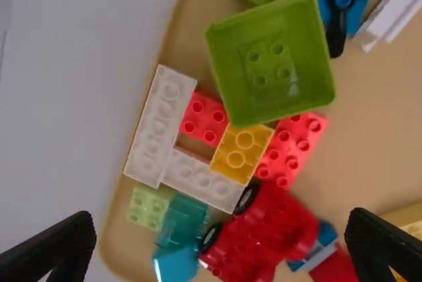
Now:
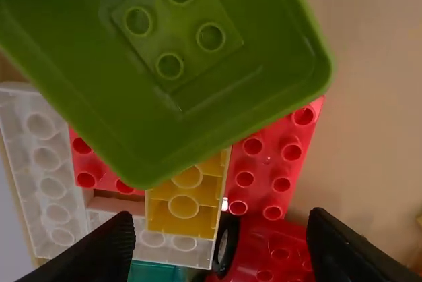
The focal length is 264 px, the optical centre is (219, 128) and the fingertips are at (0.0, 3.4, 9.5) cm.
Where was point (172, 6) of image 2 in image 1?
[270, 53]
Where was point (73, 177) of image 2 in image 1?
[172, 127]
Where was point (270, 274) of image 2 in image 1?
[271, 220]
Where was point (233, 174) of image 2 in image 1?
[268, 150]
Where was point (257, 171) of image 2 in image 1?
[282, 152]
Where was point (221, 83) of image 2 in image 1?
[280, 95]
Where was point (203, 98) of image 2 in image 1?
[269, 100]
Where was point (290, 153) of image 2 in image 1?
[303, 147]
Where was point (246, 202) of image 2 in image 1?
[269, 170]
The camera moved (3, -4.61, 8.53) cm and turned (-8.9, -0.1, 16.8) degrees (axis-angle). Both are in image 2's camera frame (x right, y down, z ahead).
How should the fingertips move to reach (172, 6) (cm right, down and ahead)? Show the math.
In image 1: (270, 53)
Lens distortion: small
Without the rotation = (270, 53) rotated by (8.9, 0.1, -16.8) degrees = (242, -6)
Disparity in x = 242 - 172 = 70 px
Pixels from centre = 242 - 219 = 23 px
Depth = (focal length · move right - pixels from centre · move ahead) / disparity = (264 · 3 - 23 · 8.53) / 70 = (792 - 196.19) / 70 = 595.81 / 70 = 8.5 cm
Right of the camera = (x - centre x) · depth / focal length = (172 - 219) · 8.5 / 264 = -1.5 cm
Down from the camera = (y - centre y) · depth / focal length = (6 - 128) · 8.5 / 264 = -3.9 cm
Offset = (right, down, depth) - fingertips = (-1.5, -3.9, 8.5) - (0.0, 3.4, 9.5) = (-1.5, -7.3, -1.0) cm
Is that point where the fingertips would close? no
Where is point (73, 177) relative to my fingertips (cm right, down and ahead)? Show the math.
In image 1: (172, 127)
Lens distortion: small
Without the rotation = (172, 127) rotated by (8.9, 0.1, -16.8) degrees = (168, 100)
Disparity in x = 168 - 73 = 95 px
Pixels from centre = 168 - 219 = -51 px
Depth = (focal length · move right - pixels from centre · move ahead) / disparity = (264 · 3 - (-51) · 8.53) / 95 = (792 - (-435.03)) / 95 = 1227.03 / 95 = 12.9 cm
Right of the camera ≈ -7.3 cm
Down from the camera ≈ 2.4 cm
Offset = (right, down, depth) - fingertips = (-7.3, 2.4, 12.9) - (0.0, 3.4, 9.5) = (-7.3, -1.0, 3.4) cm
Is that point where the fingertips would close? no
